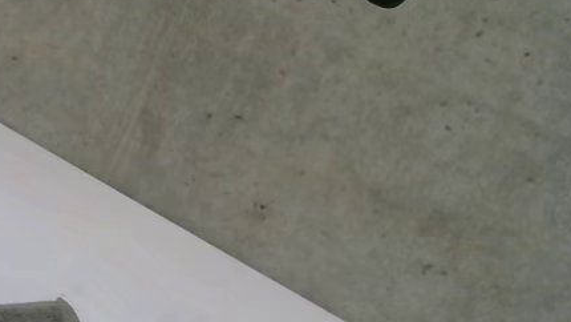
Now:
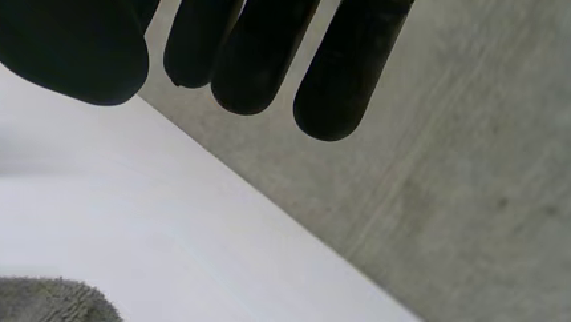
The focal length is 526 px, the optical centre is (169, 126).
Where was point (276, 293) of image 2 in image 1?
[42, 214]
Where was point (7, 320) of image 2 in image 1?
out of view
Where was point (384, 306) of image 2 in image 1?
[135, 211]
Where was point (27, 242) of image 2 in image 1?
out of view
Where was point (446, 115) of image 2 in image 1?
[165, 53]
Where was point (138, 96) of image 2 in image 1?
out of view
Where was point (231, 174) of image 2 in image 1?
out of view
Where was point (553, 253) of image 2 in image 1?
[242, 147]
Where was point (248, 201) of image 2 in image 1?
[16, 147]
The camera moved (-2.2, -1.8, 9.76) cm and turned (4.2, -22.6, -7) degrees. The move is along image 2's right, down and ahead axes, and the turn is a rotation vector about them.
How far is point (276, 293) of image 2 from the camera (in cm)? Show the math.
Same point in image 1: (42, 214)
Lens distortion: small
With the camera's turn undone = (42, 214) rotated by (-4.2, 22.6, 7) degrees = (240, 249)
Shift in y = 249 - 293 = -44 px
Pixels from centre = 249 - 126 = 123 px
Depth = (focal length * move down - pixels from centre * move ahead) / shift = (526 * (-1.8) - 123 * 9.76) / (-44) = (-946.8 - 1200.48) / (-44) = -2147.28 / (-44) = 48.8 cm
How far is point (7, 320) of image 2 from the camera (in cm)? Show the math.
Same point in image 1: out of view, so can't triangulate
Depth by eye: about 27.3 cm
